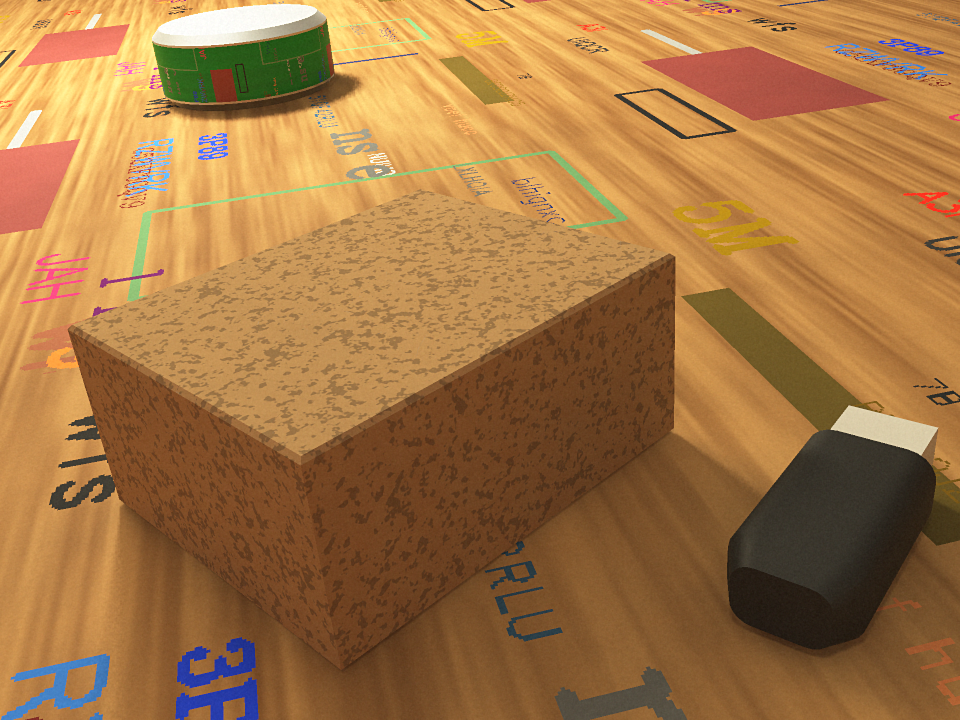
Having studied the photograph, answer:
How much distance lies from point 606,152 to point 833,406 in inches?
7.43

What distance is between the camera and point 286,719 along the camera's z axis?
0.149m

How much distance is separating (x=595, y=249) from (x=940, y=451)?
7.6 centimetres

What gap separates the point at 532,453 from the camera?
0.576ft

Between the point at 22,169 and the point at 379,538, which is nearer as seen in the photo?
the point at 379,538

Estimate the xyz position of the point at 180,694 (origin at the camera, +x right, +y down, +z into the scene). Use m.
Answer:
(-0.046, 0.051, 0.156)

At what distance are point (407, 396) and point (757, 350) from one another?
113 mm

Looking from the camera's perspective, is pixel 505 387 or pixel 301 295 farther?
pixel 301 295

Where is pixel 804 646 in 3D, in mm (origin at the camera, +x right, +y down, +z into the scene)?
(48, 42, 151)

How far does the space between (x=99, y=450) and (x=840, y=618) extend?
0.154 metres

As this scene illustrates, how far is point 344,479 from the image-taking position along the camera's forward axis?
0.476ft

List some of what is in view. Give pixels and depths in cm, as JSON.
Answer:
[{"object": "can", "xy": [244, 57], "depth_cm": 46.8}]

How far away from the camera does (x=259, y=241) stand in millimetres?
325

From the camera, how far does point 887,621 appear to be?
157 mm

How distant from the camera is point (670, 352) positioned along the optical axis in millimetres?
199

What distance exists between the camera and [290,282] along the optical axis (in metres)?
0.193

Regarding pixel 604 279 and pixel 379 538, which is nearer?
pixel 379 538

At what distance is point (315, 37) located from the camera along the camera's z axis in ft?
1.602
